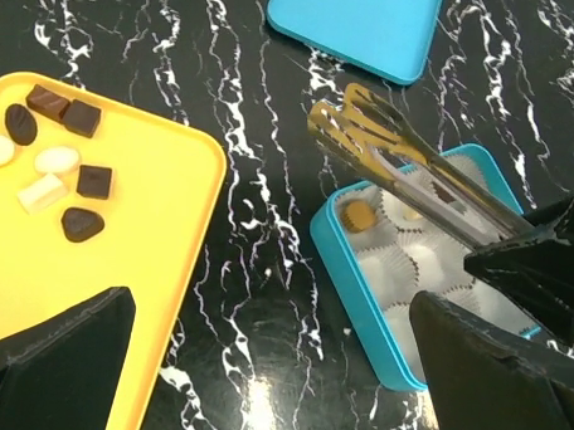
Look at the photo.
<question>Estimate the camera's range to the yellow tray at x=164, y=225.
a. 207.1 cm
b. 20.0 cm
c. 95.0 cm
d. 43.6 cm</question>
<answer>d.</answer>
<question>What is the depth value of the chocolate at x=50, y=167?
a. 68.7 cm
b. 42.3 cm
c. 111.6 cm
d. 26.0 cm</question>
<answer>b.</answer>
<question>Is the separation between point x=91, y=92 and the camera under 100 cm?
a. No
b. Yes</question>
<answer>b.</answer>
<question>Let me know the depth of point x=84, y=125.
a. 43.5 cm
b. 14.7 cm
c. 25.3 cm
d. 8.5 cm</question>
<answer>a.</answer>
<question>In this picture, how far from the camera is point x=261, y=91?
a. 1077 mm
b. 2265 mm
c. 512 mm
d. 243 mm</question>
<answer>c.</answer>
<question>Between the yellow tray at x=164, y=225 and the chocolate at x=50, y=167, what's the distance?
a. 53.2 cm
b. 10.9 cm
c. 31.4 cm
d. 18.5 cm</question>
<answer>b.</answer>
